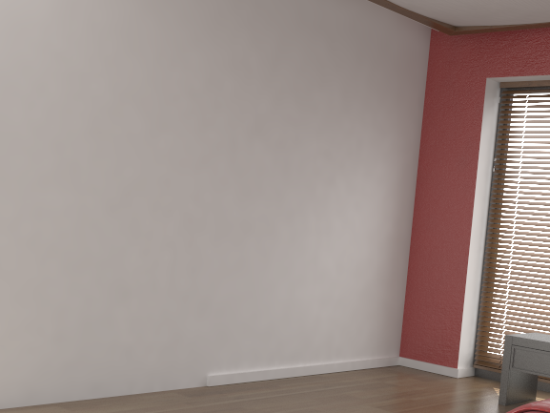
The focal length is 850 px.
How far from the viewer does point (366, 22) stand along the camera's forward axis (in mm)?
5670

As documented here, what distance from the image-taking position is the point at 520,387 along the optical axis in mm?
5105

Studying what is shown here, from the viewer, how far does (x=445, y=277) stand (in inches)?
235

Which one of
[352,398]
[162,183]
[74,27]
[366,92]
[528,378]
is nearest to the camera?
[74,27]

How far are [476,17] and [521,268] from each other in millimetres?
1734

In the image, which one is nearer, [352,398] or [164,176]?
[164,176]

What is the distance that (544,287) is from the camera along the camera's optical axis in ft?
18.5

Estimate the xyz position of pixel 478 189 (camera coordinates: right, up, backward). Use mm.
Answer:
(1431, 120, -5889)

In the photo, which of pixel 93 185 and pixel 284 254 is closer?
pixel 93 185

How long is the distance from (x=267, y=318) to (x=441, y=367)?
1.51m

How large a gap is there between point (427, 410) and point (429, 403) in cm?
20

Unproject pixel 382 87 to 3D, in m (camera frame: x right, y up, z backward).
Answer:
(0.74, 0.82, -5.84)

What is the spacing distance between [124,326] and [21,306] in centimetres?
60

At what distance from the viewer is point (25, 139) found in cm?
393

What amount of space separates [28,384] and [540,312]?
339 cm

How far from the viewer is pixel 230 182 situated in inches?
191

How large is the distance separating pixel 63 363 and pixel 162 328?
0.61 metres

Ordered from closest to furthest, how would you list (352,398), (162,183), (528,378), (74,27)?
(74,27)
(162,183)
(352,398)
(528,378)

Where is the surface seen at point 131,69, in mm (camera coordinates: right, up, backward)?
(-721, 688, -4325)

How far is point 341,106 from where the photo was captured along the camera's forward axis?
5535 mm

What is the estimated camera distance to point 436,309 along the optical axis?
6.00m

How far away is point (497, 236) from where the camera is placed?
591 centimetres

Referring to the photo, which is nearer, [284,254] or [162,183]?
[162,183]
